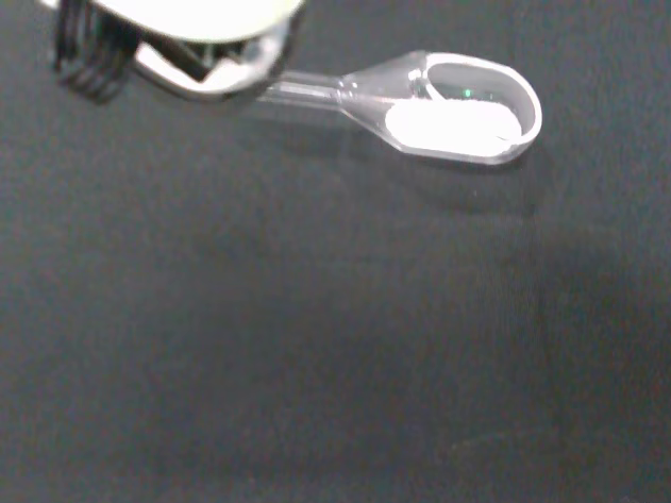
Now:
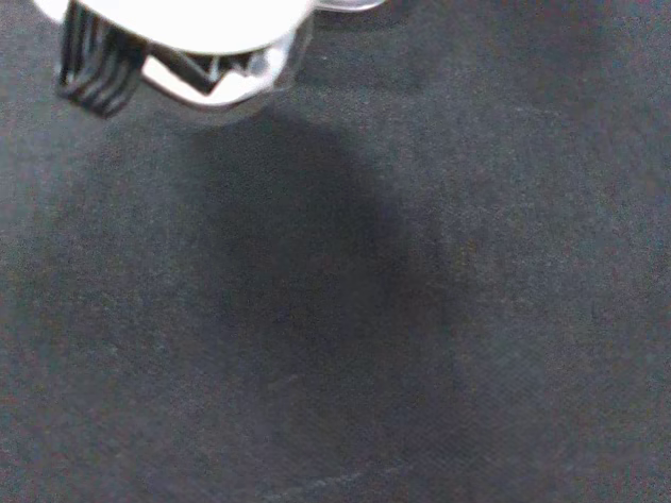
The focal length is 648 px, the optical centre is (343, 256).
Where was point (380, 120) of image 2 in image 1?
[516, 229]
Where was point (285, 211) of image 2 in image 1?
[465, 286]
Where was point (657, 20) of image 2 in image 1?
out of view
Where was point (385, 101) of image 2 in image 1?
[519, 216]
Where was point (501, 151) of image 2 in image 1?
[589, 250]
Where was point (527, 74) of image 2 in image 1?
[606, 199]
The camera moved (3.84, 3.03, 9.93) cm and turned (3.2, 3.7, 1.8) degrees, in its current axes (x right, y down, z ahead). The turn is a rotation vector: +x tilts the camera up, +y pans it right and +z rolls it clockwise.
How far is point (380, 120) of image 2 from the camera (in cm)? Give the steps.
In image 1: (516, 229)
Lens distortion: small
With the camera's turn undone = (516, 229) rotated by (-3.2, -3.7, -1.8) degrees = (471, 261)
Parallax in y = 261 - 120 = 141 px
Pixels from centre = 261 - 256 = 5 px
Depth = (focal length * move down - pixels from centre * move ahead) / parallax = (648 * 3.03 - 5 * 9.93) / 141 = (1963.44 - 49.65) / 141 = 1913.79 / 141 = 13.6 cm
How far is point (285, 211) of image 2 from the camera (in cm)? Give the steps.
In image 1: (465, 286)
Lens distortion: small
With the camera's turn undone = (465, 286) rotated by (-3.2, -3.7, -1.8) degrees = (424, 319)
Parallax in x = 424 - 285 = 139 px
Pixels from centre = 424 - 343 = 81 px
Depth = (focal length * move right - pixels from centre * move ahead) / parallax = (648 * 3.84 - 81 * 9.93) / 139 = (2488.32 - 804.33) / 139 = 1683.99 / 139 = 12.1 cm
